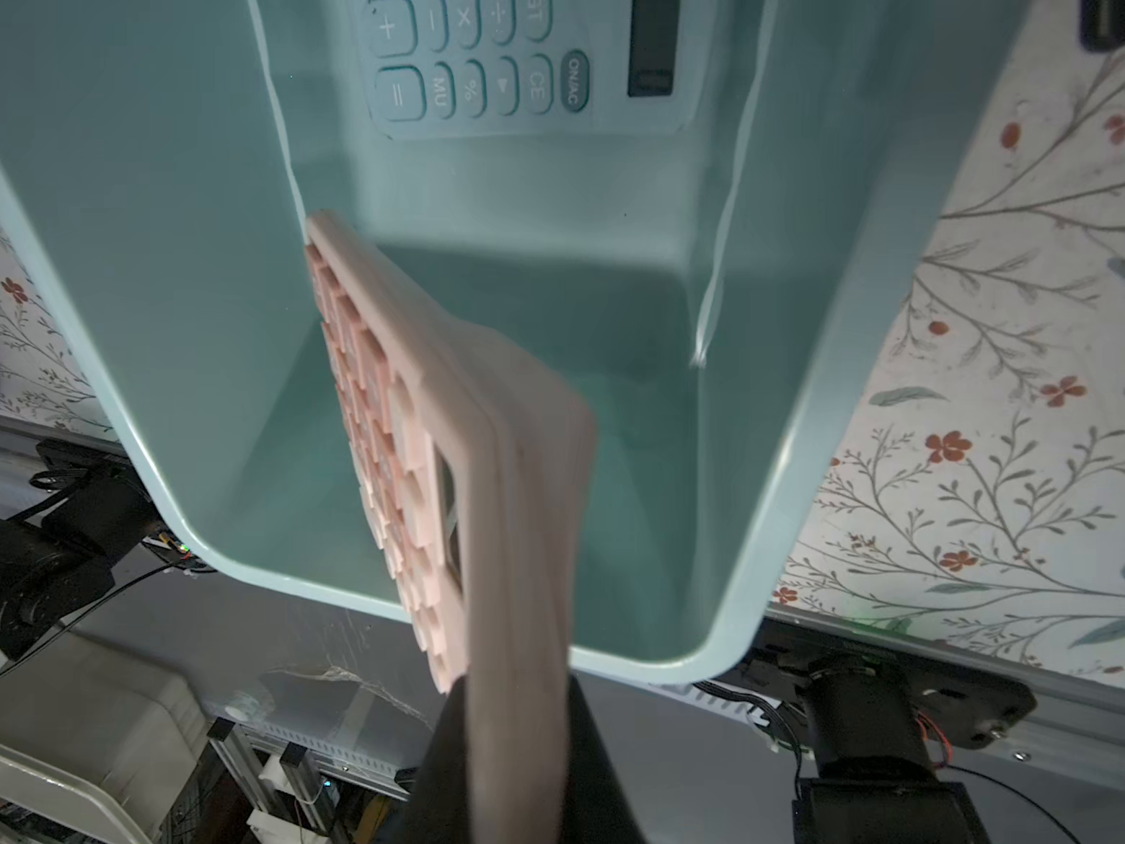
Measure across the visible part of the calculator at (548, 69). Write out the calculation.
Physical size ~ 14.0 cm
Edge pixels: (361, 69), (706, 69)
Apparent size = 706 - 361 = 345 px
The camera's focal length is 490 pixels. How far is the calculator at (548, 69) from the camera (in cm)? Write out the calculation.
Distance from the camera = focal length * physical size / apparent size = 490 * 14.0 / 345 = 19.9 cm
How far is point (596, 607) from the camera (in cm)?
17.9
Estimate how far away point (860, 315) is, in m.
0.09
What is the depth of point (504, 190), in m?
0.23
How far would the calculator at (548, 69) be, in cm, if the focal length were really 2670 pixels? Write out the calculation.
Distance from the camera = focal length * physical size / apparent size = 2670 * 14.0 / 345 = 108.3 cm
